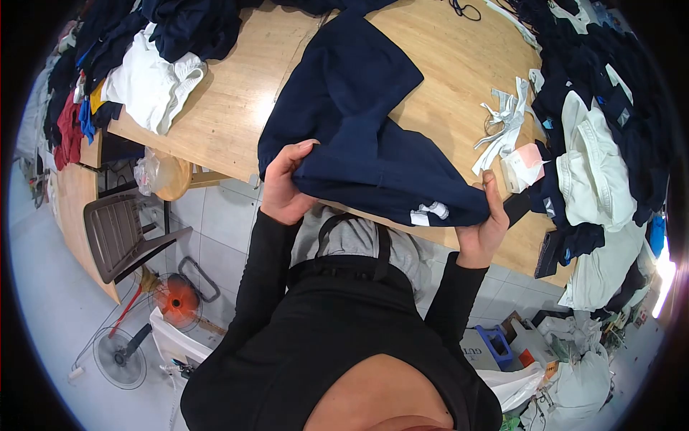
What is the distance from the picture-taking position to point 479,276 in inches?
13.73

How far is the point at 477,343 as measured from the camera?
1389mm

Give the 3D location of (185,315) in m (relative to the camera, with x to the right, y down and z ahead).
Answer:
(-1.432, 0.894, 1.410)

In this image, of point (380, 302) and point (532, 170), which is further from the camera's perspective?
point (532, 170)

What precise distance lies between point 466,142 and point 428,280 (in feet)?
1.118

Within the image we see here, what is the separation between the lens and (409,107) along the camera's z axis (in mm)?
415

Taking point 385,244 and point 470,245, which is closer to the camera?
point 470,245

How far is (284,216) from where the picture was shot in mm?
315

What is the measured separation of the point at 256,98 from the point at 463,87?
47.0cm

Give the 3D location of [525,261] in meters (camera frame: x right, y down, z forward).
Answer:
(0.564, 0.150, 0.520)

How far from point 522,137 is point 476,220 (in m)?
0.362

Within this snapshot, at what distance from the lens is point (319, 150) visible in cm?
26.6

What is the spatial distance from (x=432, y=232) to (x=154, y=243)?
194.4 centimetres

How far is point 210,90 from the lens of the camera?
0.392 meters

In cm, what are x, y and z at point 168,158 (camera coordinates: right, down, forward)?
(-67.7, -21.0, 60.8)

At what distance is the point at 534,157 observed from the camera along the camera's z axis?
395 millimetres

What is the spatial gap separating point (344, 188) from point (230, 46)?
462 millimetres

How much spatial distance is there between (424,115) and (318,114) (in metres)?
0.223

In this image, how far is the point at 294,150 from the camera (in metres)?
0.260

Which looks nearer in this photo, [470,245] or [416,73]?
[470,245]

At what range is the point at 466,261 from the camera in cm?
32.9
